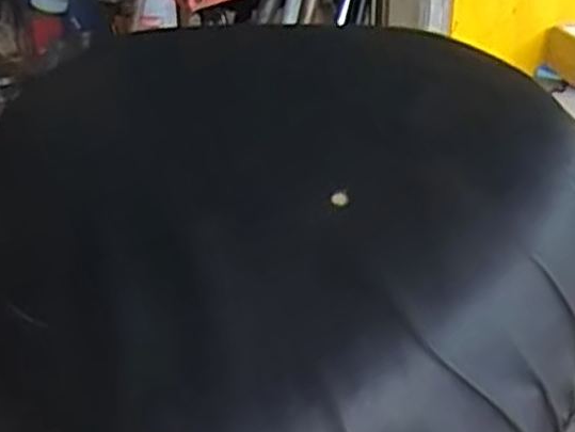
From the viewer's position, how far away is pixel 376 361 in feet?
0.72

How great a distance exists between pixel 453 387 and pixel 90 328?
0.366 ft

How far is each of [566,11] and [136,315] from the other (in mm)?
1467

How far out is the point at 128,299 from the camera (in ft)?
0.84

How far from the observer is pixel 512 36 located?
4.866 feet

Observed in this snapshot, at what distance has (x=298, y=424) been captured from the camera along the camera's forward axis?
0.702 ft

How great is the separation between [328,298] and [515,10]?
4.432ft

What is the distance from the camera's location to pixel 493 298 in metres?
0.23

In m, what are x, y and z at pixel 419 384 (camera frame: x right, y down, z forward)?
(0.035, 0.045, 0.220)

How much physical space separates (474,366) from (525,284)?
29 mm

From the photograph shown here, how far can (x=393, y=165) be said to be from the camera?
0.861 ft

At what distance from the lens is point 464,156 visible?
25.2 centimetres

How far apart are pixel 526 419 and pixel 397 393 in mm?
43

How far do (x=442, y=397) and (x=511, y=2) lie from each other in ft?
4.42

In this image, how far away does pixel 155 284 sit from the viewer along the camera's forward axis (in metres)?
0.25

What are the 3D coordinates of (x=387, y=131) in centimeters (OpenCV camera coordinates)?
(3.4, -2.9, 27.7)

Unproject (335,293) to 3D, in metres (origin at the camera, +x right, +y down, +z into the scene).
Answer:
(0.014, 0.022, 0.234)

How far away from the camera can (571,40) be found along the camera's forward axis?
1436mm
